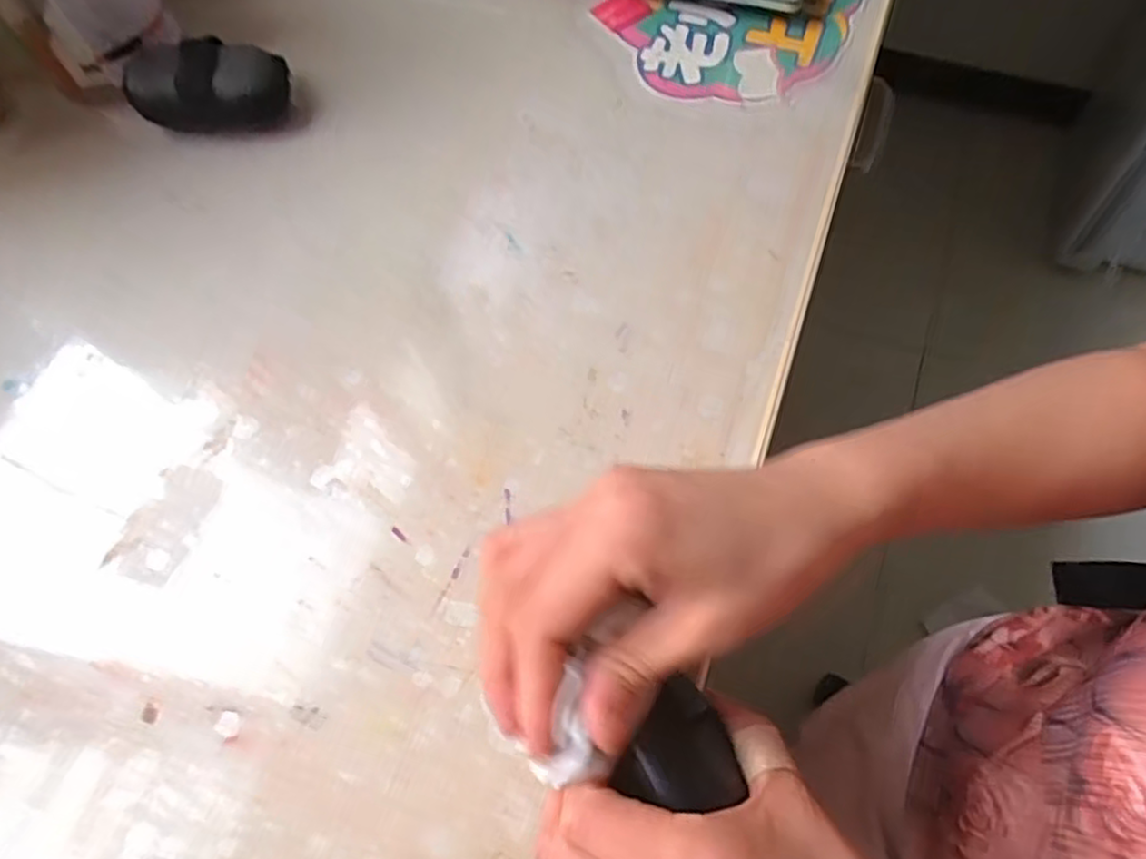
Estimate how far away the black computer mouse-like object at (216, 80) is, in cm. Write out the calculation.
Endpoints: (120, 85), (292, 85)
Actual size ≈ 9.9 cm
Size in pixels = 292 - 120 = 172 px
Focal length ≈ 710 px
Depth = focal length × actual size / size in pixels = 710 × 9.9 / 172 = 40.9 cm
